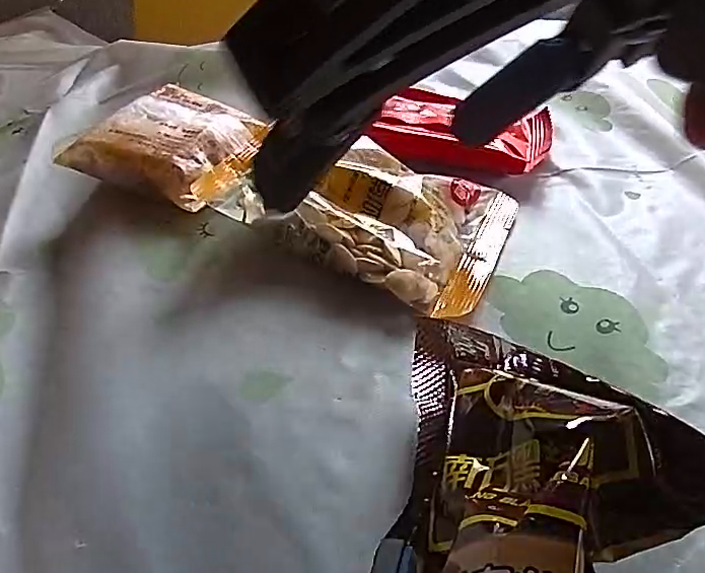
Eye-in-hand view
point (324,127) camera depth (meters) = 0.13
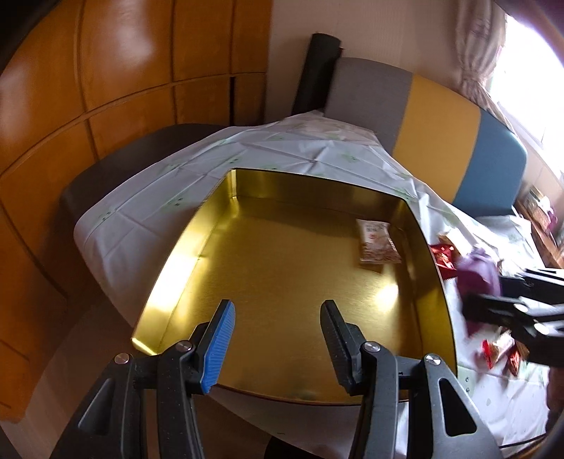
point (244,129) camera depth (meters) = 0.58
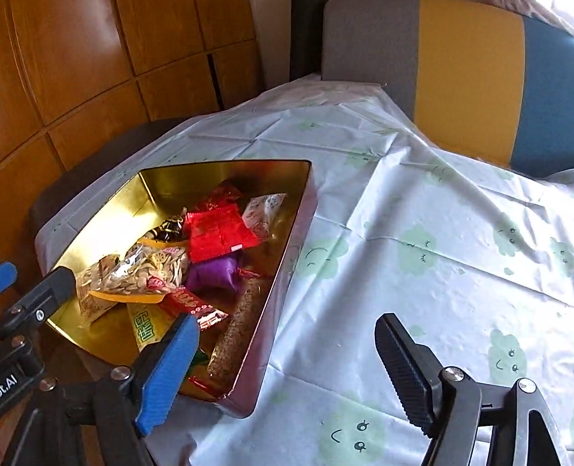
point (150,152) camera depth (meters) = 0.58
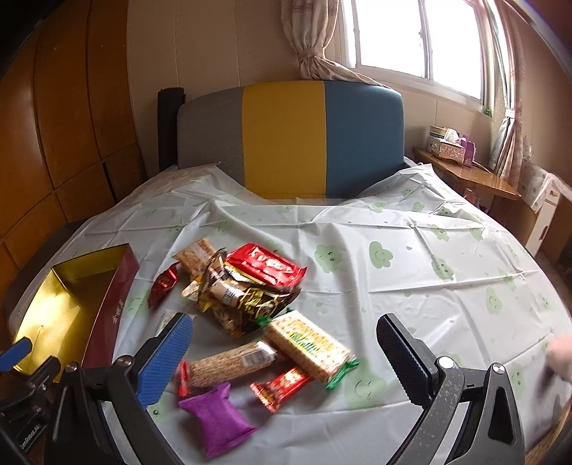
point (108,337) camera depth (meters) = 0.20
